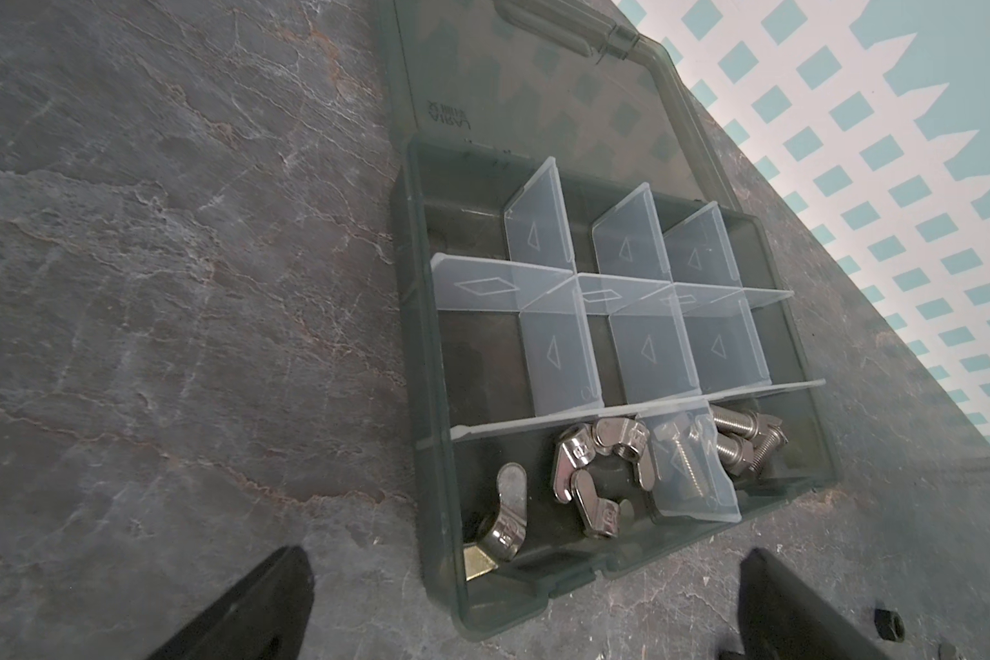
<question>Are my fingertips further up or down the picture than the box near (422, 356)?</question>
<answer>down</answer>
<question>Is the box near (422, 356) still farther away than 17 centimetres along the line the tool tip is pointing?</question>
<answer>nope</answer>
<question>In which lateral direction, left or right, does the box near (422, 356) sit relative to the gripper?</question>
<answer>left</answer>
